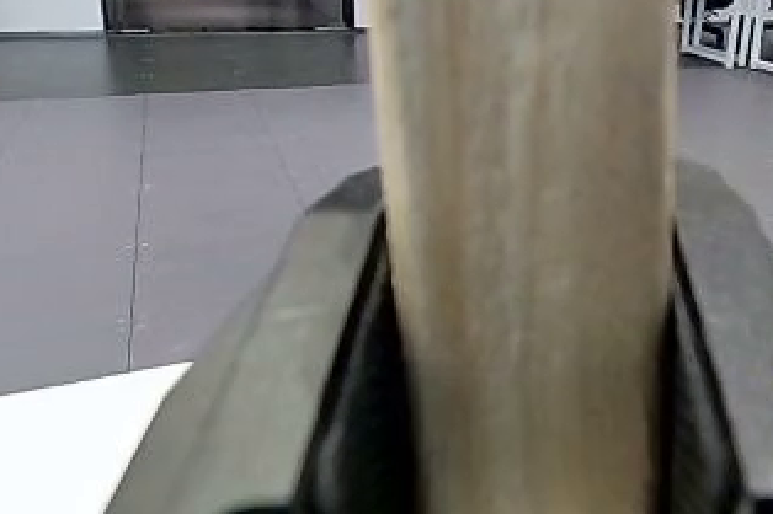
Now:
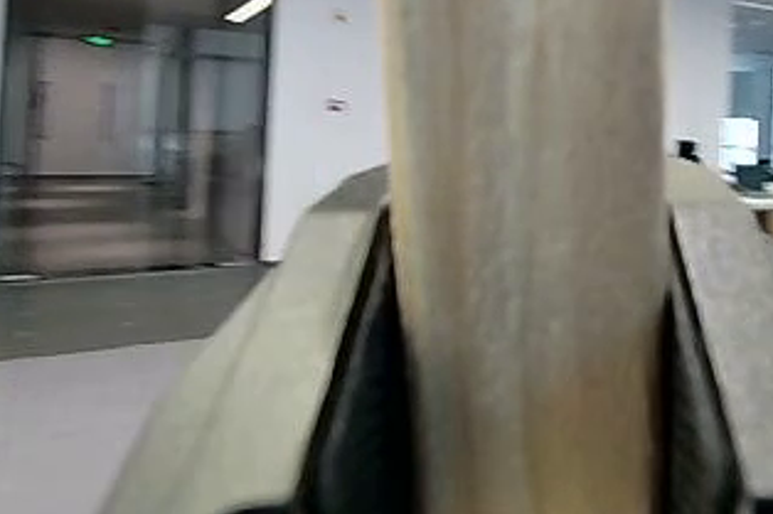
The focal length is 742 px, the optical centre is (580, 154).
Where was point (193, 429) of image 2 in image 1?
on the gripper
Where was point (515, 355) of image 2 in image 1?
moved
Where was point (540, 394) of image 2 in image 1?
moved
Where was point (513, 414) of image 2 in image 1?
moved
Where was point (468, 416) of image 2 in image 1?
moved
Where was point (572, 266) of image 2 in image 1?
moved
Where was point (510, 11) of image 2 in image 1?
moved
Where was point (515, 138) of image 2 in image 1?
moved
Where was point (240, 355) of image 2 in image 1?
on the gripper
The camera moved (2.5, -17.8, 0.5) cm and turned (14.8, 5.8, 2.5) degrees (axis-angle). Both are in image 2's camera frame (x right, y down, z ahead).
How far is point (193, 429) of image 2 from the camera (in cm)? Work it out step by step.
Same point in image 1: it moves with the camera, so can't triangulate
Estimated depth ~ 5.5 cm
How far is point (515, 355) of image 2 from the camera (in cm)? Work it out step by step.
Same point in image 1: it moved, so can't triangulate
Estimated depth ~ 6.5 cm
